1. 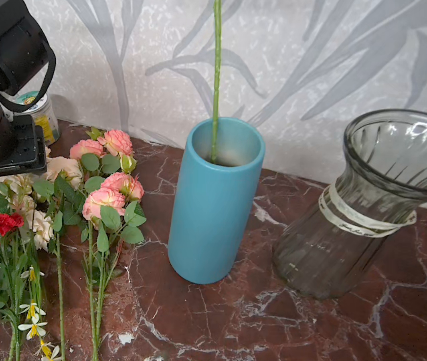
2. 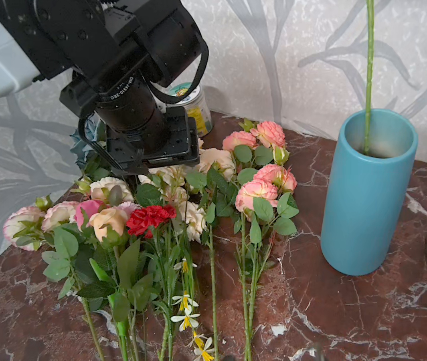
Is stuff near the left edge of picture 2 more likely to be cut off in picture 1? yes
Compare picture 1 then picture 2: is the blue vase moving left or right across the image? right
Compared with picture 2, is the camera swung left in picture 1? no
